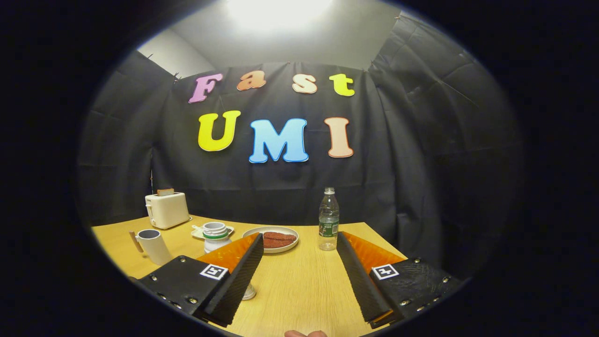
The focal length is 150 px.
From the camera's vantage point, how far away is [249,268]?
92 millimetres

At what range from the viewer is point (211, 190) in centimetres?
86.3

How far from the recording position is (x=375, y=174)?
89.4 cm

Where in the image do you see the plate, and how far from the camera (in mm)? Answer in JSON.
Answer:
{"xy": [286, 248], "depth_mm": 439}

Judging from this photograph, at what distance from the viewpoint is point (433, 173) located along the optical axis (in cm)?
63.3

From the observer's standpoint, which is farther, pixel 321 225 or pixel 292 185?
pixel 292 185

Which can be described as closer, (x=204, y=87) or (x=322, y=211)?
(x=322, y=211)

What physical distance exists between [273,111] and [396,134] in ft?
2.69

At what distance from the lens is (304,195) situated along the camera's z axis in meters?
0.90

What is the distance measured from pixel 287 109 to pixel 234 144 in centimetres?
44.0

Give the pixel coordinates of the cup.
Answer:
(153, 245)

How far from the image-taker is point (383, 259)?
3.31 inches

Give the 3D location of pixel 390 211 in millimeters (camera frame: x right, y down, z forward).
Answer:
(547, 268, 831)

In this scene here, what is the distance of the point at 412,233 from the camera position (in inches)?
27.31

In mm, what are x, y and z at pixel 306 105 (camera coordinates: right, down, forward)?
(21, -538, 944)

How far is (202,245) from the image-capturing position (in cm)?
40.4

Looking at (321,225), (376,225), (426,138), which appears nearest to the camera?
(321,225)

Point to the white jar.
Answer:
(215, 237)

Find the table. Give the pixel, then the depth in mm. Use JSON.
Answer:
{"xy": [299, 289], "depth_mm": 242}

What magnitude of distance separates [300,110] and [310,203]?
68.9cm

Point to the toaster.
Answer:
(166, 209)

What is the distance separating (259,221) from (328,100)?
1027 mm
